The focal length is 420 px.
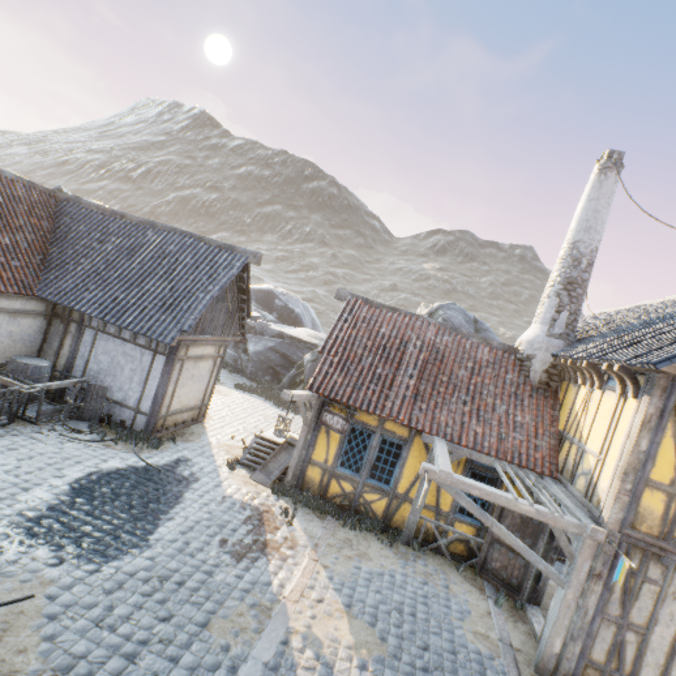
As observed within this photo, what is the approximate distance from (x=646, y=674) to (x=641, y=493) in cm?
314

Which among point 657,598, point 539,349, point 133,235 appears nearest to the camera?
point 657,598

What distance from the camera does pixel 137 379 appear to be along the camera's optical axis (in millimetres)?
12314

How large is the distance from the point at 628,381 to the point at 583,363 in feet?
5.36

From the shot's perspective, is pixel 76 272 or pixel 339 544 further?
pixel 76 272

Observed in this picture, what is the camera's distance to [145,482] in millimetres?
9918

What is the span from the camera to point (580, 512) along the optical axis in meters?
7.80

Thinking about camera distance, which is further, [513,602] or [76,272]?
[76,272]

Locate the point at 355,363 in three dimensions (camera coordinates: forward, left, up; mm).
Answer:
(11779, -520, -722)

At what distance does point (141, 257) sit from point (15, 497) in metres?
7.38

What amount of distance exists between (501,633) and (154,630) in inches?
258

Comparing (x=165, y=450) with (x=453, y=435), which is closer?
(x=453, y=435)

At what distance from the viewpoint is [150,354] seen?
482 inches

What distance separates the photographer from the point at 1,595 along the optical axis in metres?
5.95

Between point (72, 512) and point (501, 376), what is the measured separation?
10.6 metres

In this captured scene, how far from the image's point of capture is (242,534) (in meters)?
9.03

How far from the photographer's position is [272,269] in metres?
75.8

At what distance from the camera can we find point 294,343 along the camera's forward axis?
25134 millimetres

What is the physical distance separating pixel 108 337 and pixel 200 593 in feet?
26.9

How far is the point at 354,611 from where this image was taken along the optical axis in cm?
771

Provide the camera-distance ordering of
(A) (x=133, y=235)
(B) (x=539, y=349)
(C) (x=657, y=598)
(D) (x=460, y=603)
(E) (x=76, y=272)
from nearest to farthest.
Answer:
(C) (x=657, y=598) → (D) (x=460, y=603) → (B) (x=539, y=349) → (E) (x=76, y=272) → (A) (x=133, y=235)

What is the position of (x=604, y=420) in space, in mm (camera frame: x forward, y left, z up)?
(8532, -5609, -1742)

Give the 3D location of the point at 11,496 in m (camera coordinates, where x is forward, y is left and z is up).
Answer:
(8.02, 6.01, -2.93)
